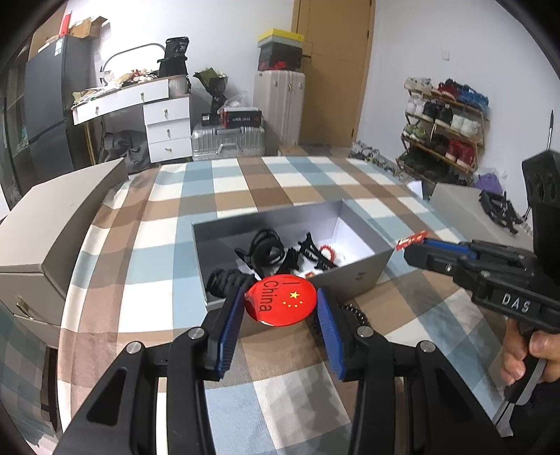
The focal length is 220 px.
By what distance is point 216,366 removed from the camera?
0.215 ft

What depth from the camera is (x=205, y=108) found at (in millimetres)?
1561

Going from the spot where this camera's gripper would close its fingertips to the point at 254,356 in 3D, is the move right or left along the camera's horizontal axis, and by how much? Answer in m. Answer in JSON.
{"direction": "left", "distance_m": 0.022}

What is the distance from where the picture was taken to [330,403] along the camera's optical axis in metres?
0.136

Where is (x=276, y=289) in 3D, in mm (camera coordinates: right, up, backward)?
(-2, -29, -125)

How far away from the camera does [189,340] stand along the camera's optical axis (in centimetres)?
7.1

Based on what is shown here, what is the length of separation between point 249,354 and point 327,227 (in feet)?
0.592

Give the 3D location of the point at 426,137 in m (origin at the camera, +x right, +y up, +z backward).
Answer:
(1.095, 0.762, -1.207)

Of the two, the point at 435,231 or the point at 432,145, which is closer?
the point at 435,231

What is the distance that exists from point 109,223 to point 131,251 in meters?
0.103

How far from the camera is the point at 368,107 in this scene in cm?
188.1

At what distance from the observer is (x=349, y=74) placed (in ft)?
5.491

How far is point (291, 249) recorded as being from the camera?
261 millimetres

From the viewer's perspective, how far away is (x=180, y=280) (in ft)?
0.726

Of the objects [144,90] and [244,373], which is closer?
[244,373]

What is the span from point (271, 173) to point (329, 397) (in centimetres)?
42.2

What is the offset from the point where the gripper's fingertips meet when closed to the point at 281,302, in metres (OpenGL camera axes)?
(0.001, -0.001, 0.013)

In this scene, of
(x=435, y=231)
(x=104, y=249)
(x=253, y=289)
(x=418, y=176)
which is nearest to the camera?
(x=253, y=289)

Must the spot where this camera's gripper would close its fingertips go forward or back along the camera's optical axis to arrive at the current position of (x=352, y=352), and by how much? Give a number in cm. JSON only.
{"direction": "back", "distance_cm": 6.1}

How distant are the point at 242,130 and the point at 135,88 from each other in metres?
0.849

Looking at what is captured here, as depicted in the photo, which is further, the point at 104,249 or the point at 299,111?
the point at 299,111

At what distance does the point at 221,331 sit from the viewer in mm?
78

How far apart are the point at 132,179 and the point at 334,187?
1.477 feet

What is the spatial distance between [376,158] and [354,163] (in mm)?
1372

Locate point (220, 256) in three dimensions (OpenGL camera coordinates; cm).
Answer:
(-6.5, -1.9, -23.0)

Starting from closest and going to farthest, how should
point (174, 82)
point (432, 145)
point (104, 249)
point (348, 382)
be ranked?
point (348, 382) < point (104, 249) < point (174, 82) < point (432, 145)

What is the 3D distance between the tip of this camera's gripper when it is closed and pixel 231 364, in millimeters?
88
